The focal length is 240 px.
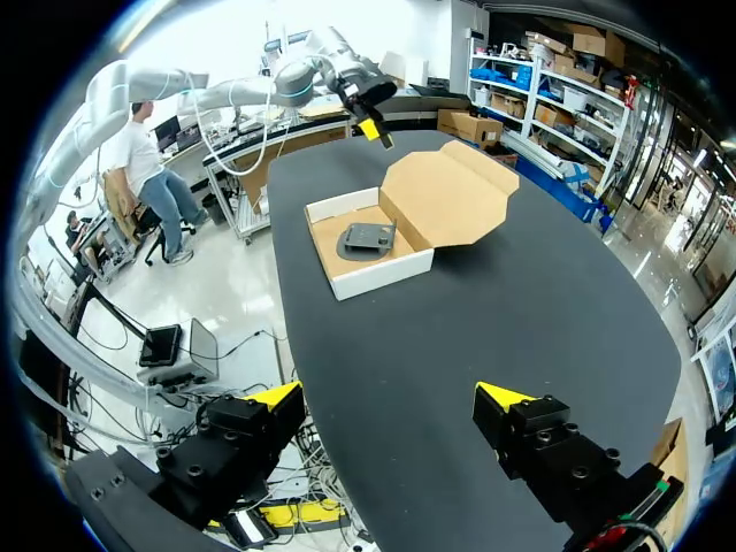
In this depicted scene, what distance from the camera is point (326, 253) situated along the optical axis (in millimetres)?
379

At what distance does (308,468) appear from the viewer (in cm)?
69.5

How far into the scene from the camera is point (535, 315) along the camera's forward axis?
0.997 feet

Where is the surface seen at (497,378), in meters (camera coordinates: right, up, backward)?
(0.133, -0.100, -0.254)

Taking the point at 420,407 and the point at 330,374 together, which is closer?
the point at 420,407

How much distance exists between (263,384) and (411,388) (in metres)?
0.867

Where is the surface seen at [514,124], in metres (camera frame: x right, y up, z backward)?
(1.636, 2.156, -2.182)

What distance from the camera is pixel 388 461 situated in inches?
8.05

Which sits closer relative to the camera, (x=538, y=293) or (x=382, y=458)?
(x=382, y=458)

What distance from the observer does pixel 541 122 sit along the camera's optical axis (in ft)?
5.864

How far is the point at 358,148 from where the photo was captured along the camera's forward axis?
683 mm

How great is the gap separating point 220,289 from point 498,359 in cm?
160.9

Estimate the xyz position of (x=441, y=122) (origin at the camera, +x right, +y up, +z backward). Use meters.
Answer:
(0.530, 1.645, -1.843)

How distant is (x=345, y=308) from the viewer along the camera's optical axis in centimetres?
31.8

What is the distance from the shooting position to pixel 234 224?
1.443 meters

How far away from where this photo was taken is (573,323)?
0.957 feet

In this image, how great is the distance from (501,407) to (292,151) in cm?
170.1

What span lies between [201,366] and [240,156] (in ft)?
4.387

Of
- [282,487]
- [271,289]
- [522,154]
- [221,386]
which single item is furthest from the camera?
[522,154]

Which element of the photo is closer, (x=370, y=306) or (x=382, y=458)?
(x=382, y=458)

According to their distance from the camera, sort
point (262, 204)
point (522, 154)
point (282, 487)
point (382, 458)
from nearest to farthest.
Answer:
point (382, 458)
point (282, 487)
point (262, 204)
point (522, 154)

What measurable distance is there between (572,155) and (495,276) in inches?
128.33

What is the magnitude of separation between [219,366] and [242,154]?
3.856ft
